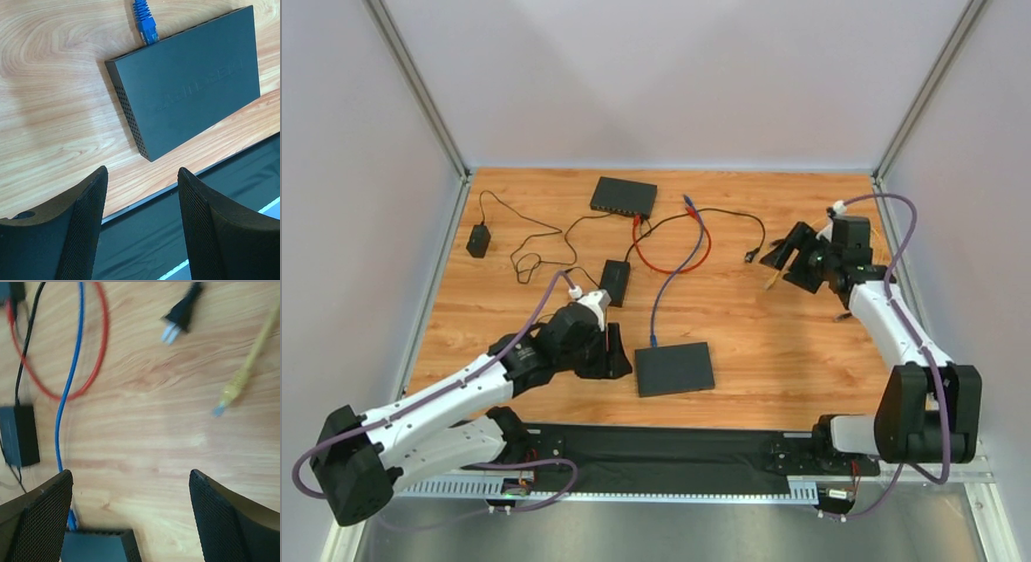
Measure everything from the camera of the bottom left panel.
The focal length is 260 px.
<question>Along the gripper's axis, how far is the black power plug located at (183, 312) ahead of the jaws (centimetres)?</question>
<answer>15.1 centimetres.</answer>
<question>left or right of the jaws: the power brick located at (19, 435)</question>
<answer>Left.</answer>
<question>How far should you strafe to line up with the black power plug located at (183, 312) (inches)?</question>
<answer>1.8 inches right.</answer>
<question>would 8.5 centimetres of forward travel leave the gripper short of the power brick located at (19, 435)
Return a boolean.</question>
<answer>True</answer>
